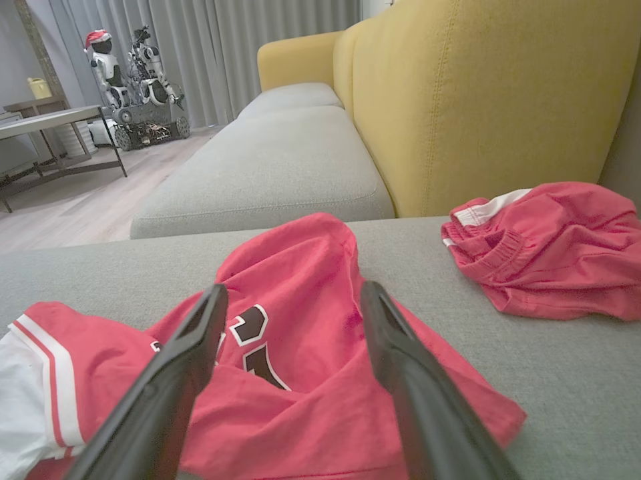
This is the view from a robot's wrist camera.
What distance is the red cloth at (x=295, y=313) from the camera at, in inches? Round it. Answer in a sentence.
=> From where the picture was taken, the red cloth at (x=295, y=313) is about 10in away.
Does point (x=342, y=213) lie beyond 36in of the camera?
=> no
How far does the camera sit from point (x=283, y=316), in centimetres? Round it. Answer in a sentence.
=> The distance from the camera to point (x=283, y=316) is 24cm.
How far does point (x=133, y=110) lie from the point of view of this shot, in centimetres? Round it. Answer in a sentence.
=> The distance between the lens and point (x=133, y=110) is 300cm.
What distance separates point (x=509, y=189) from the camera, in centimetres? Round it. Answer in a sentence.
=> The range from the camera to point (x=509, y=189) is 57cm.
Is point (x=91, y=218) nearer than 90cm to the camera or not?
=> no
